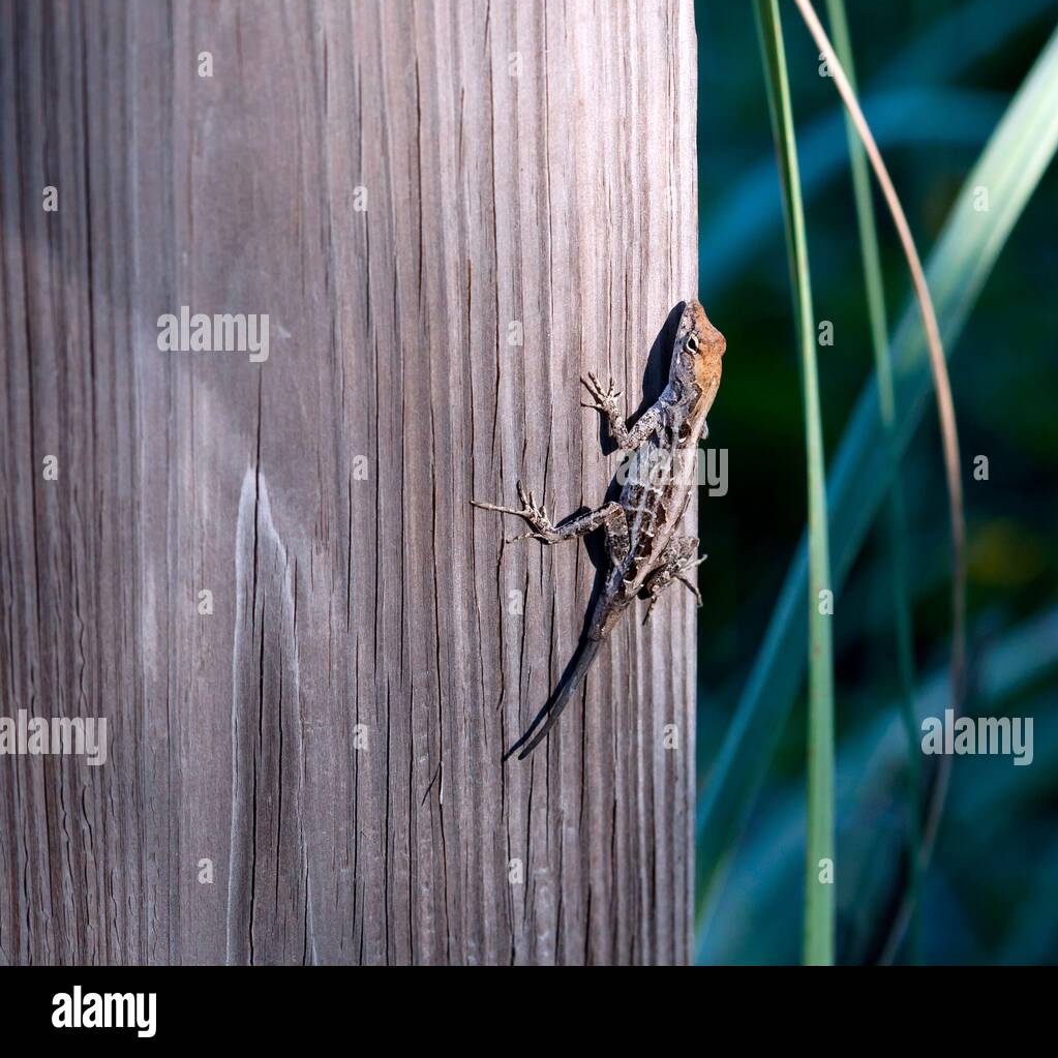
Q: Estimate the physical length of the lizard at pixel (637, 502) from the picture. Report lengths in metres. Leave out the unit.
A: 0.110
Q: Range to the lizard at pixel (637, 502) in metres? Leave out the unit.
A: 0.293
